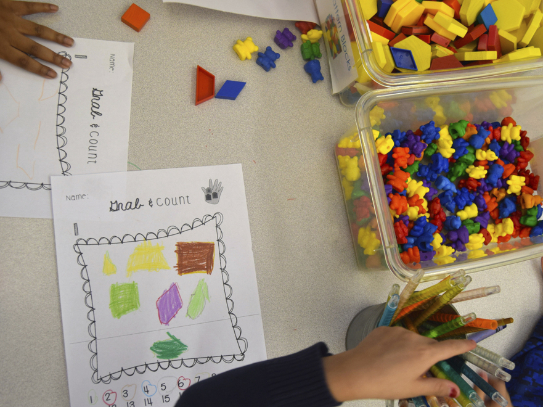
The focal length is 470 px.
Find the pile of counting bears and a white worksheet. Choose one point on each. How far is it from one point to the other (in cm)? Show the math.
Pile of counting bears: at (447, 188), depth ≈ 55.0 cm
White worksheet: at (155, 282), depth ≈ 48.2 cm
Gap in the image plane ≈ 33.7 cm
Depth gap = 55.0 − 48.2 = 6.8 cm
Straight-line distance = √(gap in the image plane² + depth gap²) = √(33.7² + 6.8²) = 34.4 cm
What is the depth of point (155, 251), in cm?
48.9
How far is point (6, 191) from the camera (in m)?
0.475
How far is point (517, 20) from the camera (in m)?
0.571
